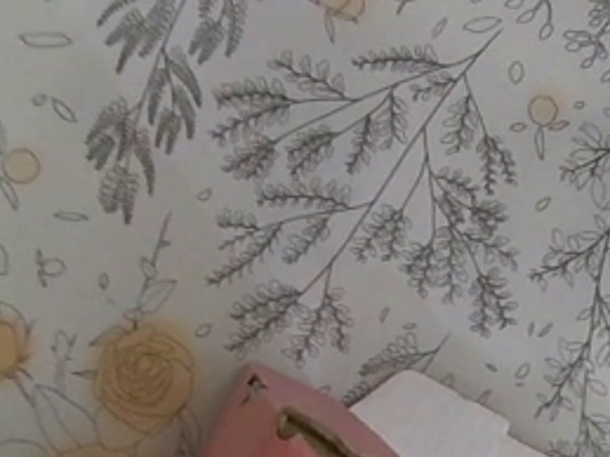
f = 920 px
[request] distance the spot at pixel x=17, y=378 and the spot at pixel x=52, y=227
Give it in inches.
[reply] 1.6 inches
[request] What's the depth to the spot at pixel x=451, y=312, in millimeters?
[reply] 265 millimeters
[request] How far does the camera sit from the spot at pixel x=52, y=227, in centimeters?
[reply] 26.0 centimeters
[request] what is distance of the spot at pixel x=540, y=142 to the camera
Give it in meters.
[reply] 0.272 meters
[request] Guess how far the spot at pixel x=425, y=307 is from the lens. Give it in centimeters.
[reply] 26.5 centimeters
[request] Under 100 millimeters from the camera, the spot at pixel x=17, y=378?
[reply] no
